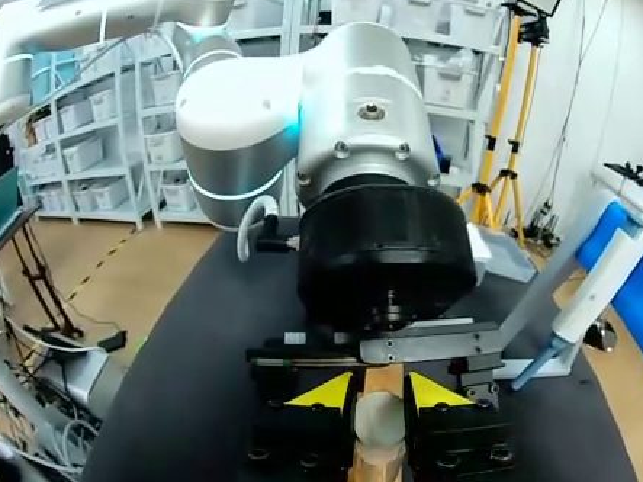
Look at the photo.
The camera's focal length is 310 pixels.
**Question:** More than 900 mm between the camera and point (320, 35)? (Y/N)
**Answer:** Y

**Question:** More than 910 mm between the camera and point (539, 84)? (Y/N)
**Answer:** Y

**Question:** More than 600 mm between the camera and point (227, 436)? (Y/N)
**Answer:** N

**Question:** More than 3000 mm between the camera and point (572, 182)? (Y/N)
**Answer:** N

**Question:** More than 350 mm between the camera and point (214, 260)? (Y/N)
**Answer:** Y

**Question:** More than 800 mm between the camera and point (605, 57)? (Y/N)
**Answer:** Y

